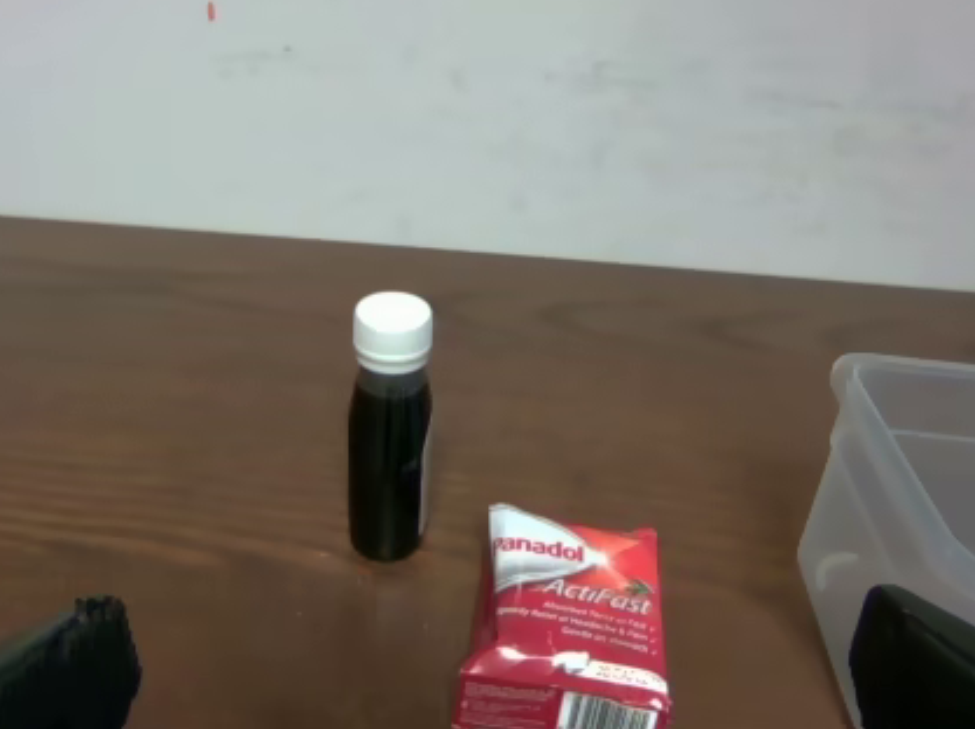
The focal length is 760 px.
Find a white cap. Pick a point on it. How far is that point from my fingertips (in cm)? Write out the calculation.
Where the fingertips would meet: pixel (468, 630), depth ≈ 9.5 cm
White cap: pixel (393, 316), depth ≈ 28.0 cm
Ahead = object depth - fingertip depth = 28.0 - 9.5 = 18.5 cm
Right of the fingertips ≈ -2.9 cm
Down from the fingertips ≈ -5.0 cm
Total distance = sqrt(ahead^2 + right^2 + down^2) = sqrt(18.5^2 + (-2.9)^2 + (-5.0)^2) = 19.4 cm
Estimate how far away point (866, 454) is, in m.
0.272
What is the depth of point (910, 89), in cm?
52.8
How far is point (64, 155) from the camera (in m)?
0.568
